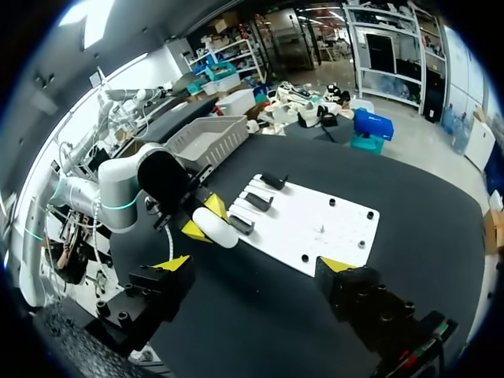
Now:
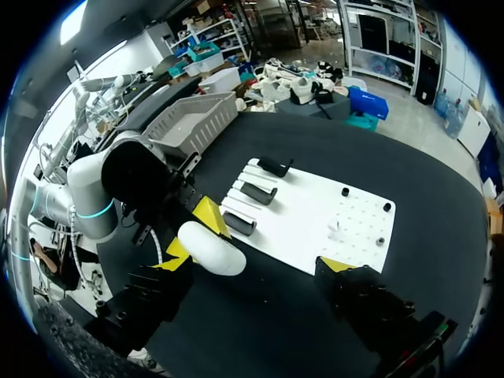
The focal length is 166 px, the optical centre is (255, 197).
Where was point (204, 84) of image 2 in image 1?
[221, 104]
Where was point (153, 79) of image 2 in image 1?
[172, 94]
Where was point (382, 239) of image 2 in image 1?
[363, 242]
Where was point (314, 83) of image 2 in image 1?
[320, 106]
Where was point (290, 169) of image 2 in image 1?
[286, 183]
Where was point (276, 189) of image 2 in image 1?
[272, 198]
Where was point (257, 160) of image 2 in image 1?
[260, 175]
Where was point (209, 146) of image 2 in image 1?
[222, 163]
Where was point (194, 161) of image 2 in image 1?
[208, 171]
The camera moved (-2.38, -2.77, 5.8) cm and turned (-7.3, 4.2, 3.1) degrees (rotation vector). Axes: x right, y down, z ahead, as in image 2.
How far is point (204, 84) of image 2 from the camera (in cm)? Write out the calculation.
Match in image 1: (221, 104)
Lens distortion: too large to triangulate
Depth by eye: about 135.8 cm
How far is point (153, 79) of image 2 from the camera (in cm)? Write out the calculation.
Match in image 1: (172, 94)
Lens distortion: too large to triangulate
Depth by eye: about 262.4 cm
